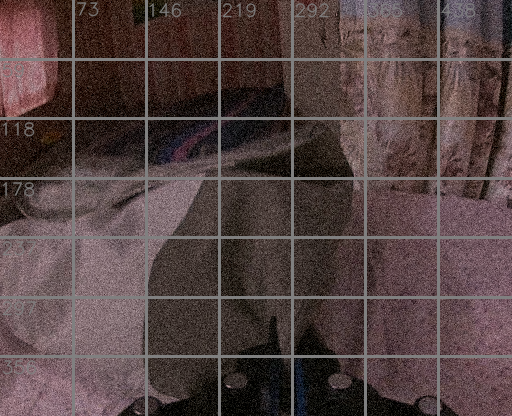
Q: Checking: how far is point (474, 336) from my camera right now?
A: about 0.166 m
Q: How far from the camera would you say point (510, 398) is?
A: about 0.111 m
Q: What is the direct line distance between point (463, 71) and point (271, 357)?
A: about 0.379 m
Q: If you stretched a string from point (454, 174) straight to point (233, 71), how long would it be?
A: about 3.046 m
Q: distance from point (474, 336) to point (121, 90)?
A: about 4.081 m
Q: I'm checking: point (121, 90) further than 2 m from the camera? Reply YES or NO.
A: YES
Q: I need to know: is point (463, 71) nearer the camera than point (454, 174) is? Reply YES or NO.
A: YES
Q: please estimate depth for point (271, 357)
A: about 0.087 m
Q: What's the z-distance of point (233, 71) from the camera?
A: about 2.968 m
